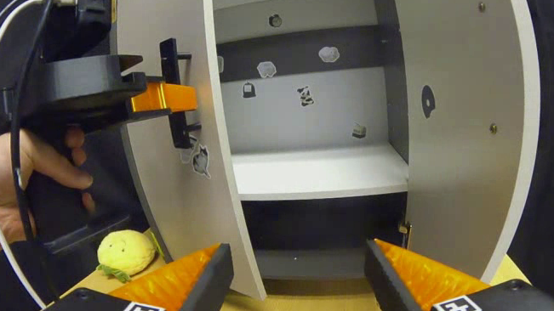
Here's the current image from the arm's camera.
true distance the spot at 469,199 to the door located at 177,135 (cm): 30.7
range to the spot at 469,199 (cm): 19.4
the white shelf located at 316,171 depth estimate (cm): 52.9
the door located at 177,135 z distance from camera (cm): 29.6
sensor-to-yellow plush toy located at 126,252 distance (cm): 64.4
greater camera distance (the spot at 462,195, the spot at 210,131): spot at 210,131
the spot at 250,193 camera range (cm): 46.5
